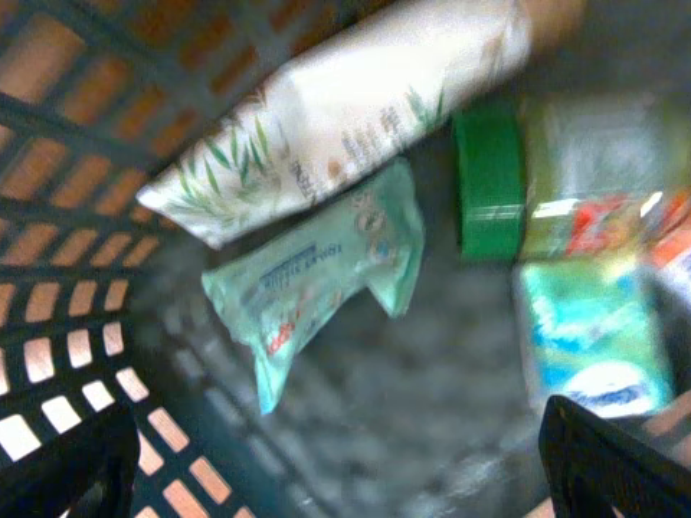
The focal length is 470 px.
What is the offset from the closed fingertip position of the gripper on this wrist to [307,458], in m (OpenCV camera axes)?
(-0.020, 0.080, 0.171)

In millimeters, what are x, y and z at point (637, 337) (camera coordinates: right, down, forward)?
(126, 34, 201)

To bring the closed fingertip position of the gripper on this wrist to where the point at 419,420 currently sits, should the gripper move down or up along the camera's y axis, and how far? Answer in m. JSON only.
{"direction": "down", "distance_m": 0.054}

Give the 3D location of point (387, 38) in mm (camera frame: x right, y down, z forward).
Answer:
(18, -95, 201)

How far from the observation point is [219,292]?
9.15 inches

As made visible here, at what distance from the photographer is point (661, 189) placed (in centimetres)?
16.8

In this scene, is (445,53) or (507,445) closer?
(445,53)

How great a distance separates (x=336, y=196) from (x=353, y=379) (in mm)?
102

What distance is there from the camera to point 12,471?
0.219 ft

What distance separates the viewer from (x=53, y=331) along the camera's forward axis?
22.1 centimetres

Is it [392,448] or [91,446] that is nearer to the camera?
[91,446]

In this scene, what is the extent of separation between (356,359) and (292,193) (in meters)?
0.10

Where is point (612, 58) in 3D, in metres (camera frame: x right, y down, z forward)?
(0.132, -0.099, 0.230)

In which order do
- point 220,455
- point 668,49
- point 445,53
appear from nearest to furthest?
point 445,53
point 668,49
point 220,455

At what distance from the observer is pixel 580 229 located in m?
0.18

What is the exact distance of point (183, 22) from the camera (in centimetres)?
15.1

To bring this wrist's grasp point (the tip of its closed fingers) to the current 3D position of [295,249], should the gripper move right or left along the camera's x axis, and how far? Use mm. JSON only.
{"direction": "left", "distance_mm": 22}

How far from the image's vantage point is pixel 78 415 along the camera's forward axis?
0.711ft

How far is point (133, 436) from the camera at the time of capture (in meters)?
0.10

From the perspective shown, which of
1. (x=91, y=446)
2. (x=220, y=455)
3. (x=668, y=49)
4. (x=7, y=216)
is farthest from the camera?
(x=220, y=455)

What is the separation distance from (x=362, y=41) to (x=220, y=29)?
66 millimetres

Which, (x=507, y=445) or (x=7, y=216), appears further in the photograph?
(x=507, y=445)

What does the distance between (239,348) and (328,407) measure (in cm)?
6.1

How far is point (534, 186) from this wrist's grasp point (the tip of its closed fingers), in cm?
12.4

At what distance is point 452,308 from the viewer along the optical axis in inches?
9.76

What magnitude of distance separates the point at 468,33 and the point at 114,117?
0.472 ft

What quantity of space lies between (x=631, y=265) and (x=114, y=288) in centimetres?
25.4
